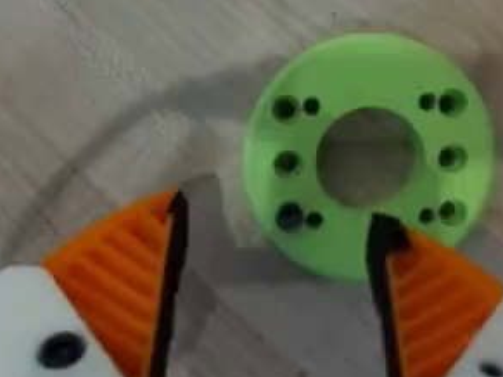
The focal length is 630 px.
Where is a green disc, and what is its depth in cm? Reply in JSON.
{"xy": [367, 70], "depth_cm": 21.5}
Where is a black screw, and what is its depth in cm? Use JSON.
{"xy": [63, 348], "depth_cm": 14.8}
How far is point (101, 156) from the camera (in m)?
0.239
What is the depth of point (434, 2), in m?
0.231
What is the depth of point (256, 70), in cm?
23.5
